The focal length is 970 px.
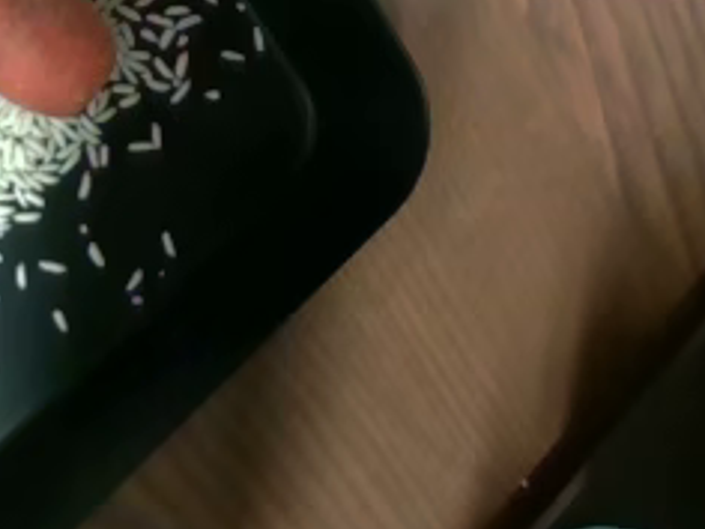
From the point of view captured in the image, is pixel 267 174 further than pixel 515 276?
No

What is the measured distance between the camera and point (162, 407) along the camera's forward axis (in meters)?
0.223

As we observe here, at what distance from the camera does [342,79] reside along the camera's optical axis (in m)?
0.250

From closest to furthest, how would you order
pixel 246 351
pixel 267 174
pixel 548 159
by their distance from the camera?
pixel 246 351 < pixel 267 174 < pixel 548 159

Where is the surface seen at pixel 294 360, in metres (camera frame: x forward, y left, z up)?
(0.280, 0.017, -0.028)

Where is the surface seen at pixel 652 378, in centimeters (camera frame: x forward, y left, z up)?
(35.8, -10.8, -4.1)

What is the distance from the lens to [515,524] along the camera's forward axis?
1.115 feet

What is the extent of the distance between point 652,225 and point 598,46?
0.226 ft

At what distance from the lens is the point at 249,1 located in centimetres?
24.9

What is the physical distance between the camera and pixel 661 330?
36.2cm

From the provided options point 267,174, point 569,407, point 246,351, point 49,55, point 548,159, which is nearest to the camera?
point 49,55

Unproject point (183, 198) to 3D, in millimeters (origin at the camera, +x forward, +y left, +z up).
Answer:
(250, 44, 17)

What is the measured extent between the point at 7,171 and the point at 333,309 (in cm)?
10.3

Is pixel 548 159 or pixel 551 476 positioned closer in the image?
pixel 548 159

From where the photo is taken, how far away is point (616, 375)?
353mm

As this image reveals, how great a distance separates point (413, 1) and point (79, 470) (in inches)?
6.26

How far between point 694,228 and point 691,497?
104 millimetres

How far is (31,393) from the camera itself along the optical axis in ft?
0.777

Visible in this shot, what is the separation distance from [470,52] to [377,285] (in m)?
0.075

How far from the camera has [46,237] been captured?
232 millimetres

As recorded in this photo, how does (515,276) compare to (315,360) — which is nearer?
(315,360)

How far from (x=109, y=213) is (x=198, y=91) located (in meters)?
0.039

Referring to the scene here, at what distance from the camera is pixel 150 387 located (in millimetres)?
231
